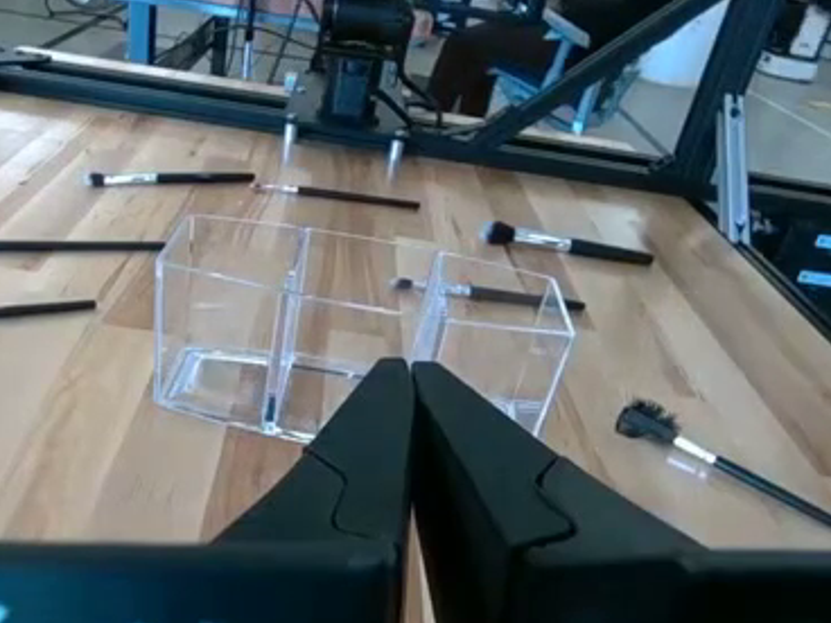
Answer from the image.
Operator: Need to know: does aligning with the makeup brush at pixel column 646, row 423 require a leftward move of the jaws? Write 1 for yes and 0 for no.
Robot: 0
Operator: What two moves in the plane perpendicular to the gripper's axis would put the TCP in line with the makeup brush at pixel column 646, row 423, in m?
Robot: Right: 0.145m, down: 0.151m.
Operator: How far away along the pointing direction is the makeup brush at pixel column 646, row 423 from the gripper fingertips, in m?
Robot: 0.242m.
